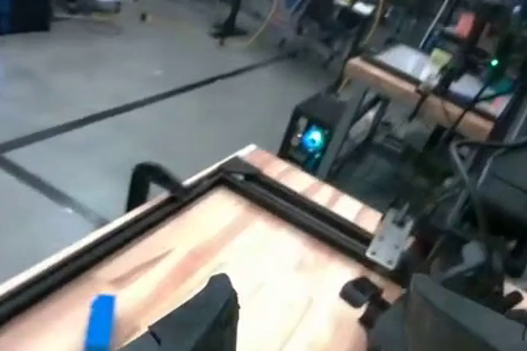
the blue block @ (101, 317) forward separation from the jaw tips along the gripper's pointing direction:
0.271 metres
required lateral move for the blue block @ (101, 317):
Left
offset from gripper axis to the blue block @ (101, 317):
0.193 metres to the left, then 0.179 metres down
